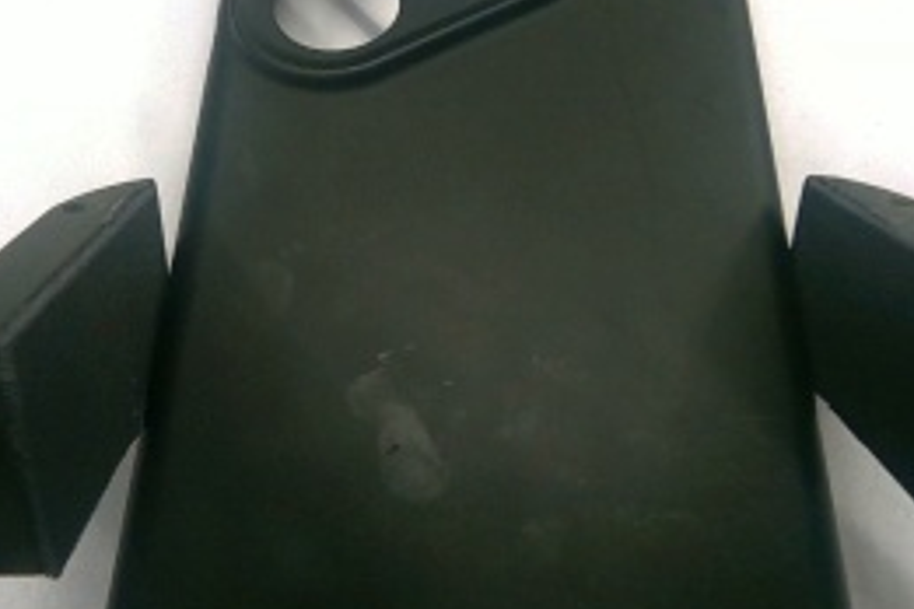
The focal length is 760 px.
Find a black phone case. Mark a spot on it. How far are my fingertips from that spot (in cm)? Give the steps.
Where the fingertips would meet: at (482, 282), depth ~ 11.2 cm
Black phone case: at (481, 453), depth ~ 7.4 cm
Forward = object depth - fingertip depth = 7.4 - 11.2 = -3.8 cm
Right of the fingertips ~ -0.3 cm
Down from the fingertips ~ 1.5 cm
Total distance = sqrt(forward**2 + right**2 + down**2) = sqrt((-3.8)**2 + (-0.3)**2 + 1.5**2) = 4.1 cm
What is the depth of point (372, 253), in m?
0.084
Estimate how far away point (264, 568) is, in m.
0.072
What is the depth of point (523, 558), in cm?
7.0
